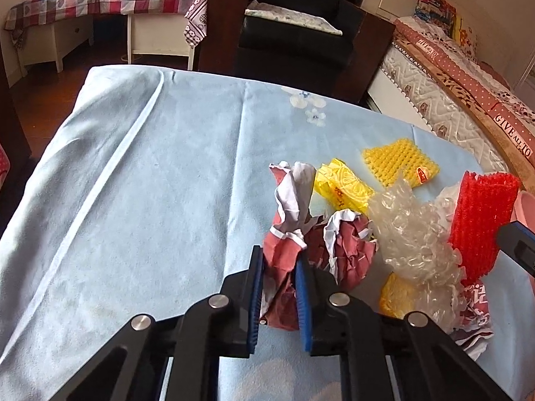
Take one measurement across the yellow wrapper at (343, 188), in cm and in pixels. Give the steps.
Physical size ≈ 3.0 cm
Edge pixels: (329, 204), (356, 175)
Size in the image = √((356 - 329)² + (204 - 175)²) = 40 px
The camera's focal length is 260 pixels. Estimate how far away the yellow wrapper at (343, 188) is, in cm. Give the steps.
Distance = focal length · physical size / size in the image = 260 · 3.0 / 40 = 19.5 cm
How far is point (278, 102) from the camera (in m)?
0.249
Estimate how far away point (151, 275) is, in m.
0.125
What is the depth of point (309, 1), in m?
1.250
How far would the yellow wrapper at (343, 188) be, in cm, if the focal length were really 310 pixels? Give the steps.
Distance = focal length · physical size / size in the image = 310 · 3.0 / 40 = 23.2 cm
